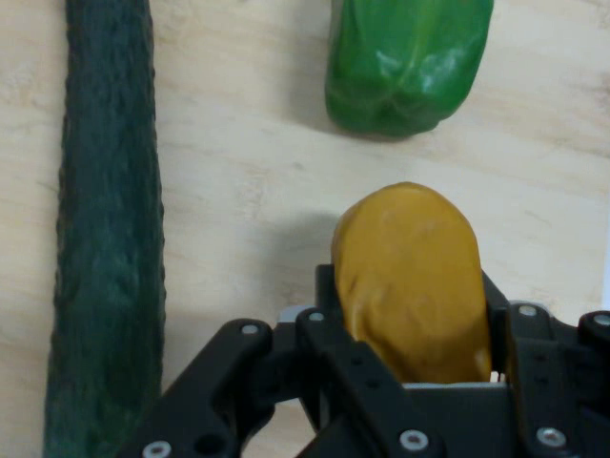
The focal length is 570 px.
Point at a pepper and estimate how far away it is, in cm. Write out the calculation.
Location: (405, 56)
Endpoints: (327, 68), (477, 68)
Span in the image = 477 - 327 = 150 px
Real span ≈ 6.2 cm
Depth = focal length · real span / span in the image = 570 · 6.2 / 150 = 23.6 cm
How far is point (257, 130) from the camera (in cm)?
26.4
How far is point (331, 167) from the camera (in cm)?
26.4
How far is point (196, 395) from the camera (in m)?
0.11
